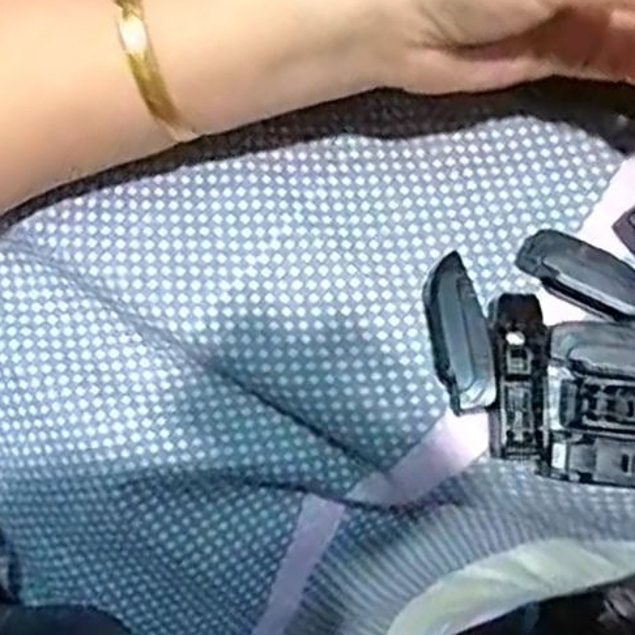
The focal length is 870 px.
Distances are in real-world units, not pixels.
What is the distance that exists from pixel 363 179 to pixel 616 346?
0.363ft

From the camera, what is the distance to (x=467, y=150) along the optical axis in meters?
0.328

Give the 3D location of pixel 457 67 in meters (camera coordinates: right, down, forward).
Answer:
(0.043, -0.077, 0.262)

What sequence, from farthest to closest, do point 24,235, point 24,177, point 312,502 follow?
1. point 312,502
2. point 24,235
3. point 24,177

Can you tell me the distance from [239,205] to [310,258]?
34 mm

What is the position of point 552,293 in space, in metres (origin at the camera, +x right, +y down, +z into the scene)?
(0.085, -0.009, 0.312)

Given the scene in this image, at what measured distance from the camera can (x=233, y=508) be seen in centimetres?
37.6

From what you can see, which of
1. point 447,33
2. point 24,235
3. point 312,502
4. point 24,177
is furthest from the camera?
point 312,502

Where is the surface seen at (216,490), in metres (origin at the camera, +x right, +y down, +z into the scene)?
(-0.043, 0.074, 0.375)

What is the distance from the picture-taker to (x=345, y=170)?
12.95 inches

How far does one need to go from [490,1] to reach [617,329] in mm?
124

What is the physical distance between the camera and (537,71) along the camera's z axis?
10.70 inches

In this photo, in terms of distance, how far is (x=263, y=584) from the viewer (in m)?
0.380

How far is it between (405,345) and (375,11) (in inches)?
4.68

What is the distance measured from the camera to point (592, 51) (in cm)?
26.5

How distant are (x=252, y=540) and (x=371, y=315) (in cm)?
12.5

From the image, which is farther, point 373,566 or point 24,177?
point 373,566

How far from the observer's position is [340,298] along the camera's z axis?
12.37 inches

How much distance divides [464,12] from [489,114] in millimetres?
101

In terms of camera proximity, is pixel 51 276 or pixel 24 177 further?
pixel 51 276

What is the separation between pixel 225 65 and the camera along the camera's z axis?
26.0 centimetres

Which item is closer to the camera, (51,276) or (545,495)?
(545,495)

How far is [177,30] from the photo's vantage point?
0.255 meters
